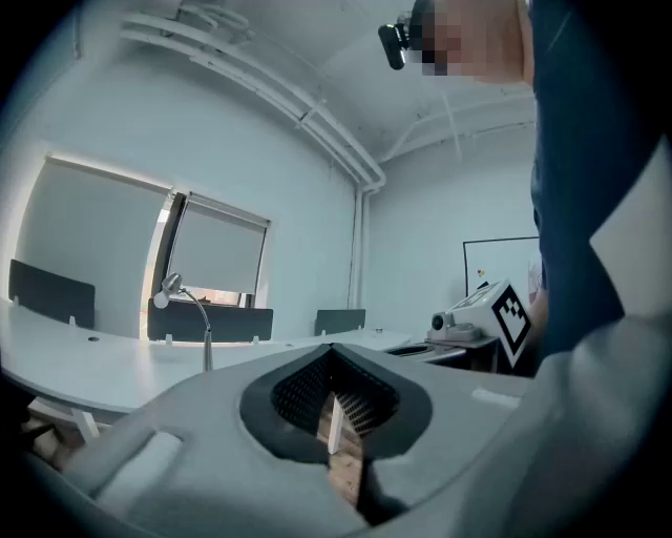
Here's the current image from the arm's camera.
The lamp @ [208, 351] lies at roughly 43.1 centimeters from the camera.
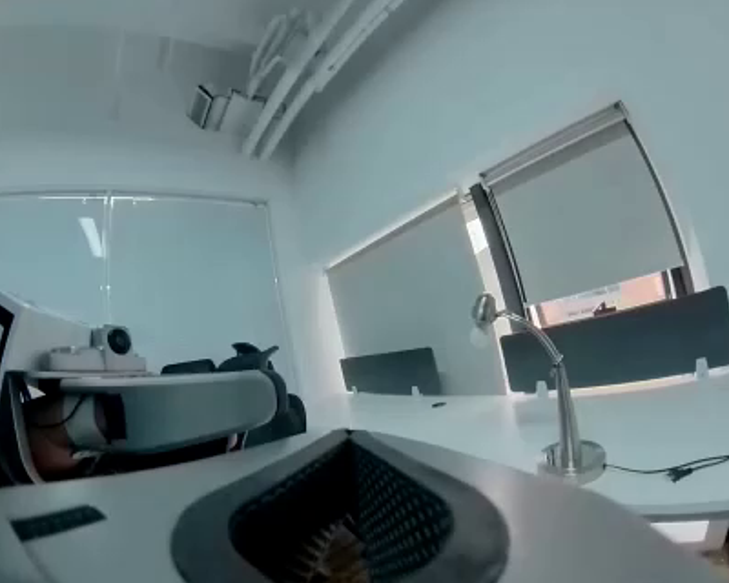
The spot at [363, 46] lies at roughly 160.7 centimeters from the camera.
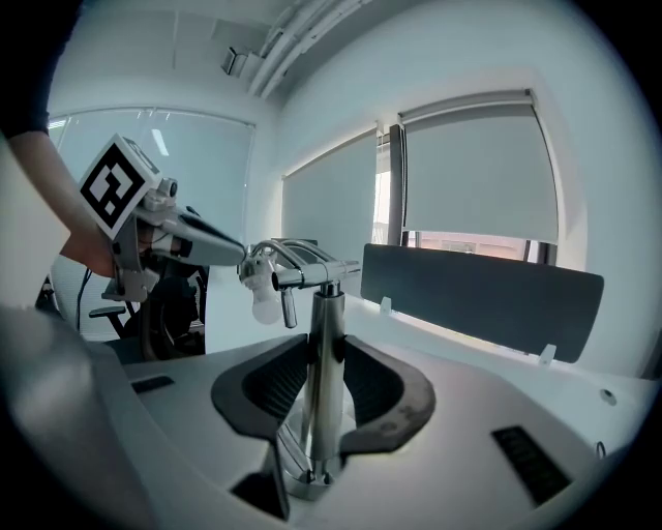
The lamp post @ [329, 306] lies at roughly 9.5 centimeters from the camera.
